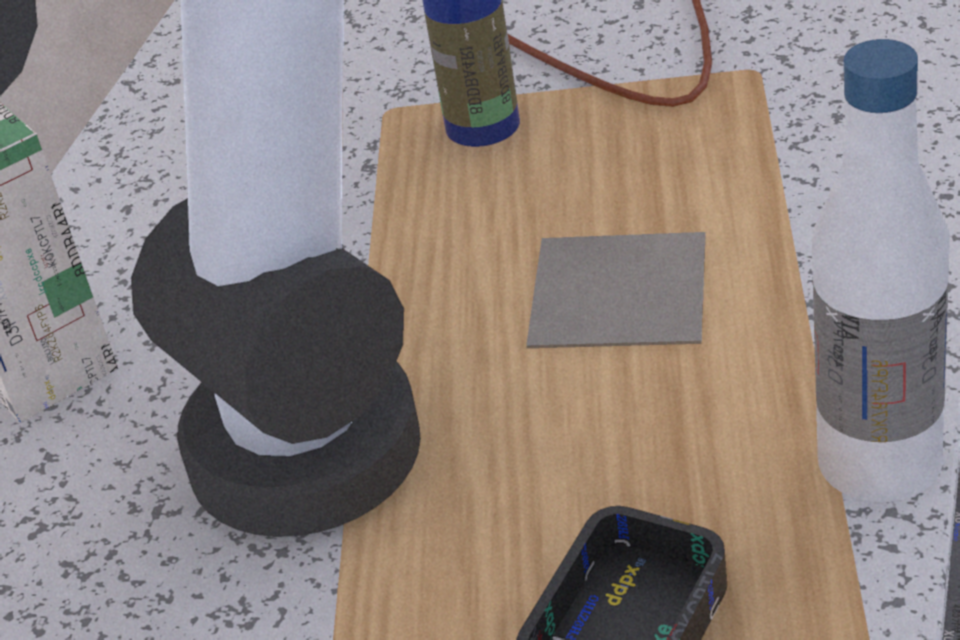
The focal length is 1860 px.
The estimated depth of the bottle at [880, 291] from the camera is 0.81 meters.
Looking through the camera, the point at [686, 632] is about 0.82 meters away.
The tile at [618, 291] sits 1.03 meters from the camera.
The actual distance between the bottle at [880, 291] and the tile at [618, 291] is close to 0.25 meters.
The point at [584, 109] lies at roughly 1.18 meters from the camera.
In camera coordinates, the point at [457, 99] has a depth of 1.15 meters.
